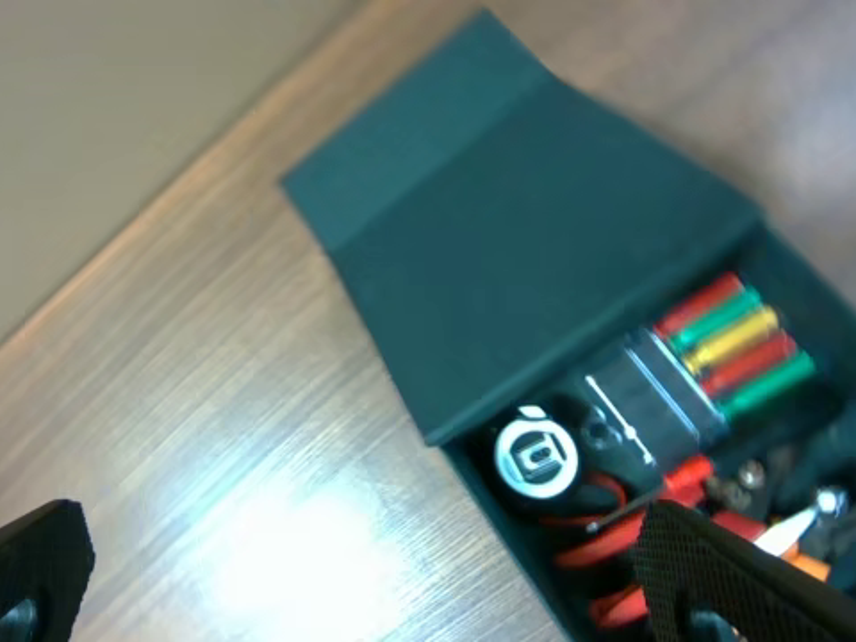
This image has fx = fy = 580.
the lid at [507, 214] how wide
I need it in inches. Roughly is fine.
8 in
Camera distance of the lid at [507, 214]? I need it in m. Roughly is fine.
0.35 m
